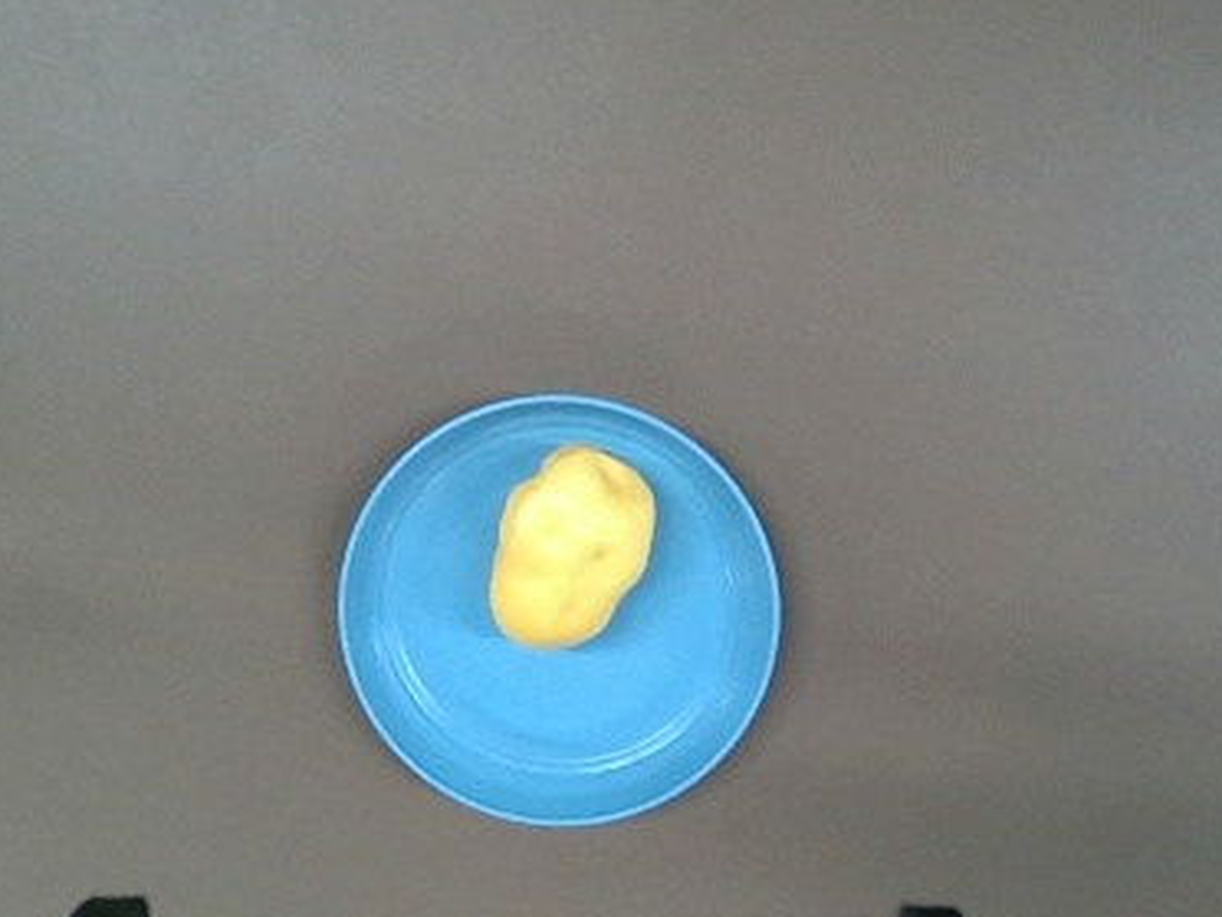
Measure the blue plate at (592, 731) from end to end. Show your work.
True size: about 20.2 cm
Opposite edges: (339, 609), (780, 609)
Size in the image = 780 - 339 = 441 px
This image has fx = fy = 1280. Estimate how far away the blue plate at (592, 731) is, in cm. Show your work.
Depth = focal length * true size / size in the image = 1280 * 20.2 / 441 = 58.6 cm
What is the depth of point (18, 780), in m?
0.62
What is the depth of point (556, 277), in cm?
57.9
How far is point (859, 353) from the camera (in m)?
0.58
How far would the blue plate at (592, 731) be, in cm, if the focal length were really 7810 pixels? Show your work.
Depth = focal length * true size / size in the image = 7810 * 20.2 / 441 = 357.7 cm
